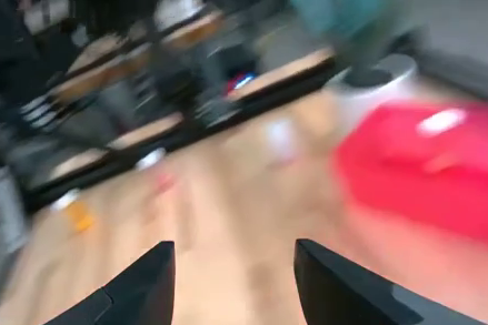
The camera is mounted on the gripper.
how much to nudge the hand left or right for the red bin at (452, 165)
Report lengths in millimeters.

264 right

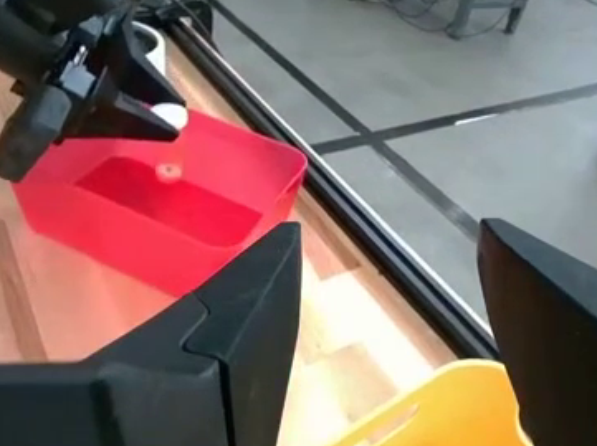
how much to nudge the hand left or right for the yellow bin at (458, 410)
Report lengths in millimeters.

45 right

